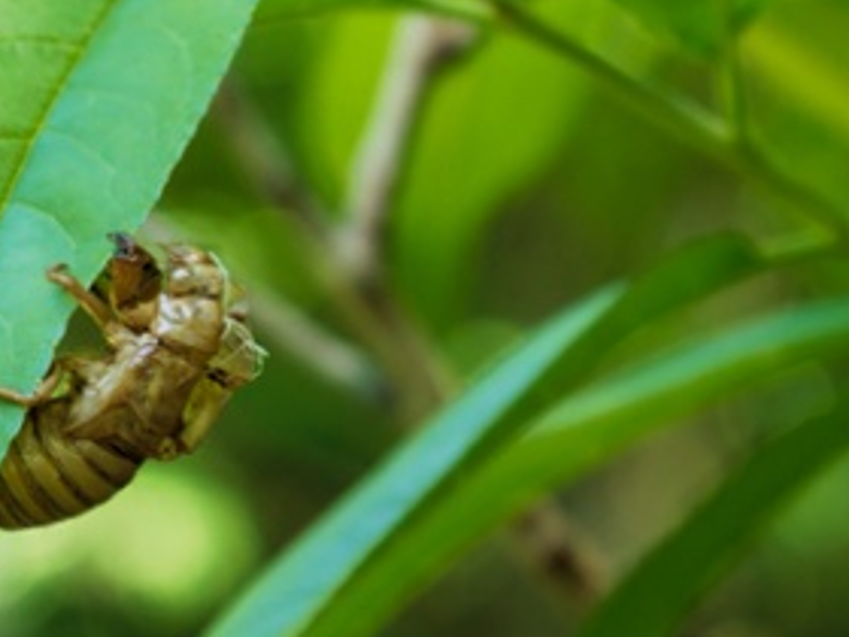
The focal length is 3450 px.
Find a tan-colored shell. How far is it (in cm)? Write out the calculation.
Position in the image: (125, 383)
Edge pixels: (1, 526), (225, 271)
Apparent size = sqrt((225 - 1)^2 + (526 - 271)^2) = 339 px
True size ≈ 2.9 cm
Depth = focal length * true size / apparent size = 3450 * 2.9 / 339 = 29.5 cm
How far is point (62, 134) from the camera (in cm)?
26.1
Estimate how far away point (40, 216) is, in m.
0.256
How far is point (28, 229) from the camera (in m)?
0.256
